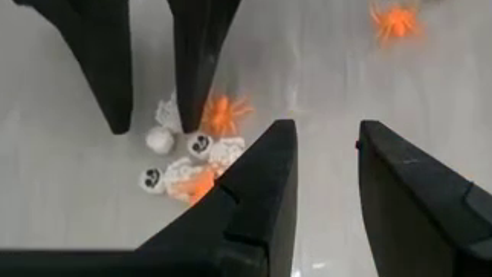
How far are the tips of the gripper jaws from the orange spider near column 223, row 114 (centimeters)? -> 14.4 centimetres
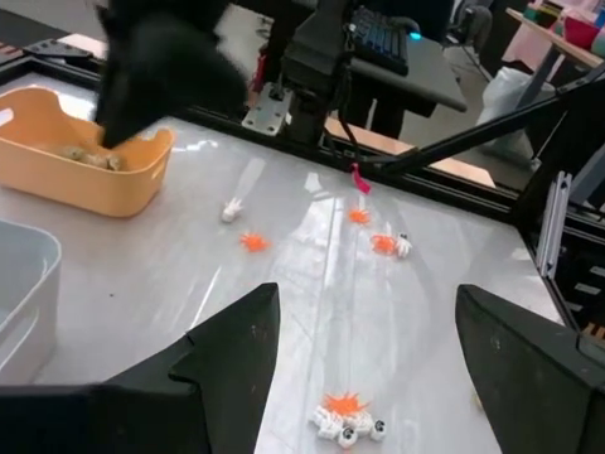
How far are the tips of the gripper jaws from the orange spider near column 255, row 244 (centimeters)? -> 31.5 centimetres
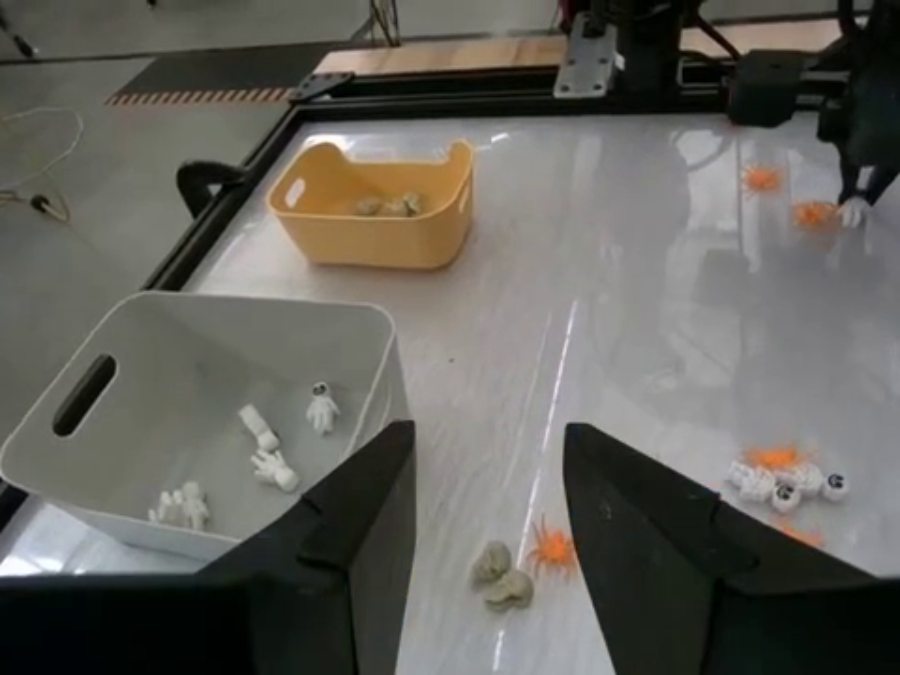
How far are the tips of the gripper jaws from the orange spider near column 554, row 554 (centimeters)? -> 22.6 centimetres
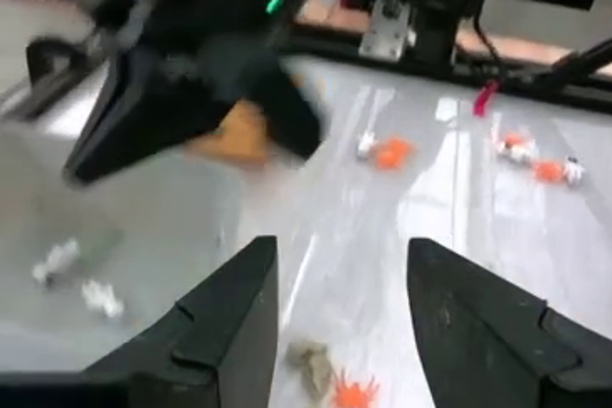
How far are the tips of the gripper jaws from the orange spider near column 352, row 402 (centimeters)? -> 24.5 centimetres
